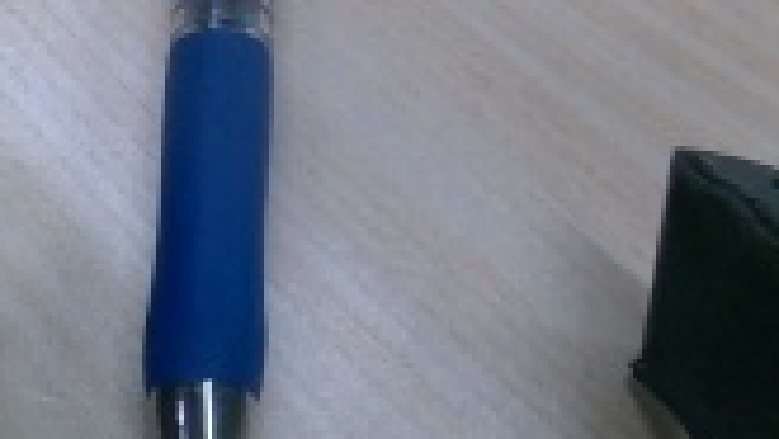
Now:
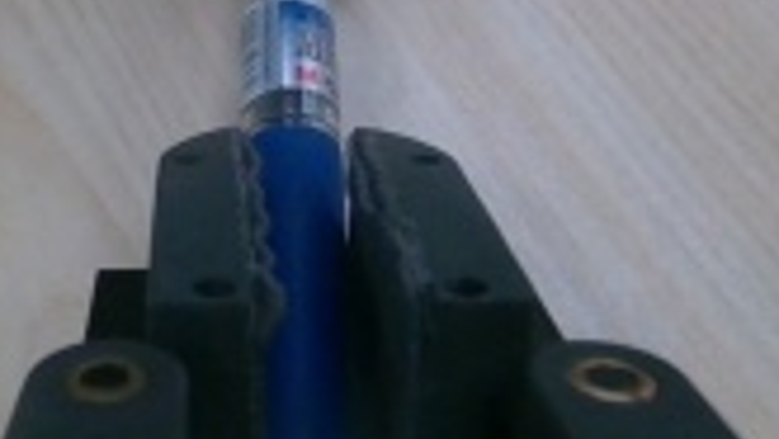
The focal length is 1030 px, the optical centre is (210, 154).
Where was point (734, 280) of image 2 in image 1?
[48, 114]
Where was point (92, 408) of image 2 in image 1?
on the gripper
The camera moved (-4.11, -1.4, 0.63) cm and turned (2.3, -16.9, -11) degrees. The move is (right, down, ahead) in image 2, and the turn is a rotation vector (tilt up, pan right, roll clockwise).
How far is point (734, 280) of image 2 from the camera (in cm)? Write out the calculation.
In image 1: (48, 114)
Lens distortion: small
With the camera's turn undone = (48, 114) rotated by (-2.3, 16.9, 11) degrees = (359, 155)
Shift in x = 359 - 734 = -375 px
Pixels from centre = 359 - 210 = 149 px
Depth = (focal length * move right - pixels from centre * move ahead) / shift = (1030 * (-4.11) - 149 * 0.63) / (-375) = (-4233.3 - 93.87) / (-375) = -4327.17 / (-375) = 11.5 cm
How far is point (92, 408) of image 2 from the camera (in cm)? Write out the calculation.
In image 1: it moves with the camera, so can't triangulate
Estimated depth ≈ 6.1 cm
